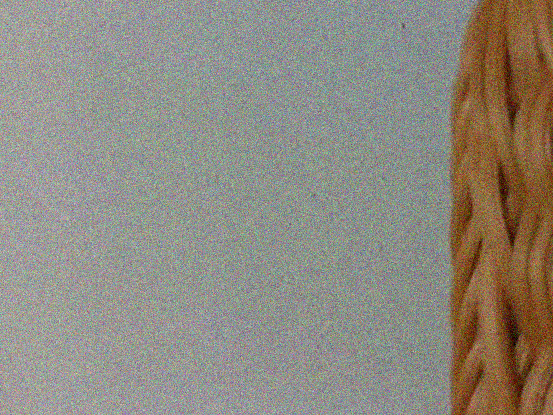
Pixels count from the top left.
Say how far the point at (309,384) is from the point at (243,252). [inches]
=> 1.9 inches.
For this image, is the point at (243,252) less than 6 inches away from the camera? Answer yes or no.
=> No.
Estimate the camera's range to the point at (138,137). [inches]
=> 10.9 inches.
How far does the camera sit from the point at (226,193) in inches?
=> 11.3 inches.
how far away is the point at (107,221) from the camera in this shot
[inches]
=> 10.7 inches.
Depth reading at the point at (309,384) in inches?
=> 11.6 inches.
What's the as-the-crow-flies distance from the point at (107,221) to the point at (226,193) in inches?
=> 1.5 inches.
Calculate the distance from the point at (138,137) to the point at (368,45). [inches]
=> 3.4 inches.
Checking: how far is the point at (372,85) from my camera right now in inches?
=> 12.1 inches.
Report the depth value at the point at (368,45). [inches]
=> 12.1 inches.
